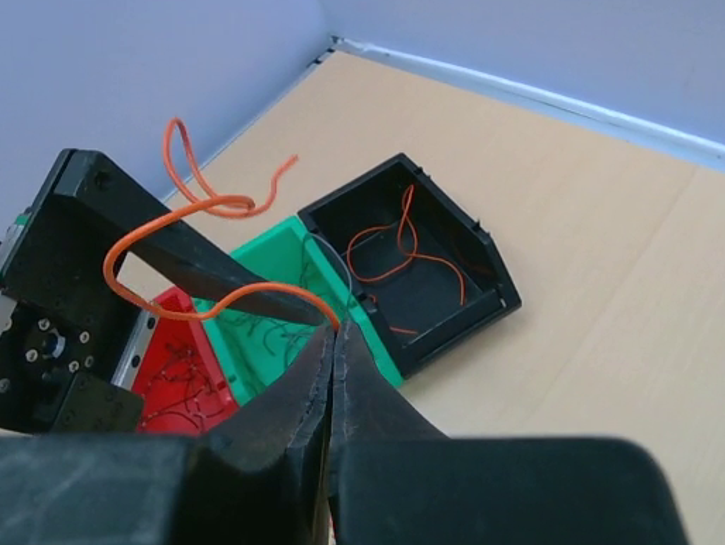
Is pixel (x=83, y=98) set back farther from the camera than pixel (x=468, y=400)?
yep

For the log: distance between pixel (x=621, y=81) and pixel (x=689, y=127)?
8.4cm

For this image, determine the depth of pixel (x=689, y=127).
57.2cm

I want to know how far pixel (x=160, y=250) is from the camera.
23.3cm

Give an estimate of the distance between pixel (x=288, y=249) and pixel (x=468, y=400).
21.2cm

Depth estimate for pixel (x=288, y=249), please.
52.5cm

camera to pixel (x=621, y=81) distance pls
58.5cm

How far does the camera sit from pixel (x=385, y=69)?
75.4cm

